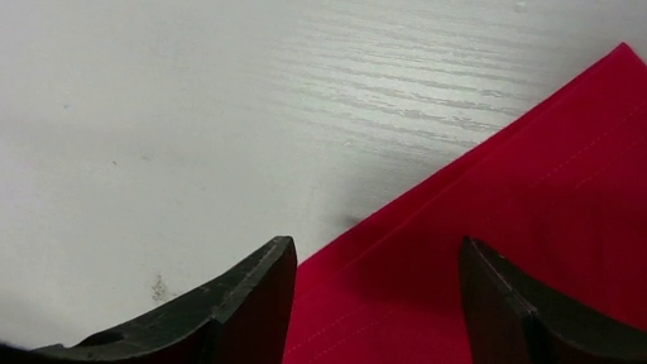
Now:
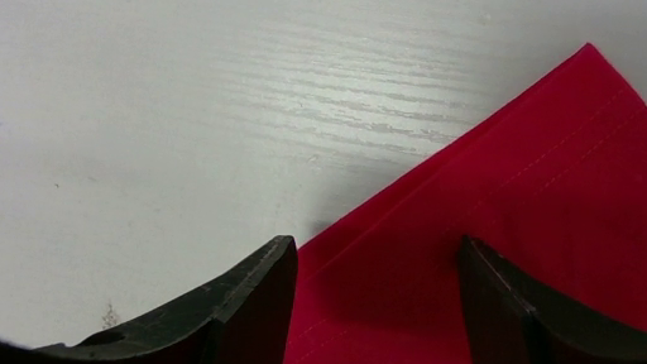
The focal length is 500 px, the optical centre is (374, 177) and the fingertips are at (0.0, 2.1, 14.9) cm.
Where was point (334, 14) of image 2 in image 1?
[371, 2]
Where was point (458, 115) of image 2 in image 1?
[490, 103]
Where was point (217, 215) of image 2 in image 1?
[257, 195]
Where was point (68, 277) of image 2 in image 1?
[123, 248]
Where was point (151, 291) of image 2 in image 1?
[195, 265]
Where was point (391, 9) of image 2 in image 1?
out of view
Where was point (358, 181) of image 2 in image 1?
[390, 166]
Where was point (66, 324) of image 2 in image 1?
[121, 291]
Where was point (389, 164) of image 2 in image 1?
[421, 150]
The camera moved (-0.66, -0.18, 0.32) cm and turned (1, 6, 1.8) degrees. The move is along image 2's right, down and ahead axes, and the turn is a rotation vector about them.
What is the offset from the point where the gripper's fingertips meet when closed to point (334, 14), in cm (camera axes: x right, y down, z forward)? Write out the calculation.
In image 1: (371, 2)
Lens distortion: small
Without the rotation = (371, 2) rotated by (-1, -6, -1.8) degrees = (313, 12)
Parallax in x = 313 − 334 = -21 px
Pixels from centre = 313 − 374 = -61 px
Depth = (focal length × move right − pixels from centre × move ahead) ÷ parallax = (500 × (-0.66) − (-61) × 0.32) ÷ (-21) = (-330 − (-19.52)) ÷ (-21) = -310.48 ÷ (-21) = 14.8 cm
Right of the camera = (x − centre x) × depth ÷ focal length = (334 − 374) × 14.8 ÷ 500 = -1.2 cm
Down from the camera = (y − centre y) × depth ÷ focal length = (14 − 177) × 14.8 ÷ 500 = -4.8 cm
From the fingertips = (right, down, depth) − fingertips = (-1.2, -4.8, 14.8) − (0.0, 2.1, 14.9) = (-1.2, -6.9, -0.1) cm
Would closing now pinch that exact spot? no
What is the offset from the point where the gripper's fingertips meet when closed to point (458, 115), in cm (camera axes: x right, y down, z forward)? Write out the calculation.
In image 1: (490, 103)
Lens distortion: small
Without the rotation = (490, 103) rotated by (-1, -6, -1.8) degrees = (434, 110)
Parallax in x = 434 − 458 = -24 px
Pixels from centre = 434 − 374 = 60 px
Depth = (focal length × move right − pixels from centre × move ahead) ÷ parallax = (500 × (-0.66) − 60 × 0.32) ÷ (-24) = (-330 − 19.2) ÷ (-24) = -349.2 ÷ (-24) = 14.5 cm
Right of the camera = (x − centre x) × depth ÷ focal length = (458 − 374) × 14.5 ÷ 500 = 2.4 cm
Down from the camera = (y − centre y) × depth ÷ focal length = (115 − 177) × 14.5 ÷ 500 = -1.8 cm
From the fingertips = (right, down, depth) − fingertips = (2.4, -1.8, 14.5) − (0.0, 2.1, 14.9) = (2.4, -3.9, -0.4) cm
Would closing now pinch that exact spot? no
